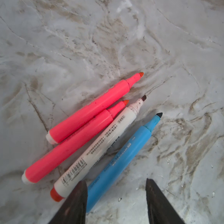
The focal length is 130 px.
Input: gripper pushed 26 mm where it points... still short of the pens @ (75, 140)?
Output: yes
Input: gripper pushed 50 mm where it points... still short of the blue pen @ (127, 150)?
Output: no
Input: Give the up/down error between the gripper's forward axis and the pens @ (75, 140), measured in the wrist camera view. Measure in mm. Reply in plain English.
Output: Jog 8 mm up.
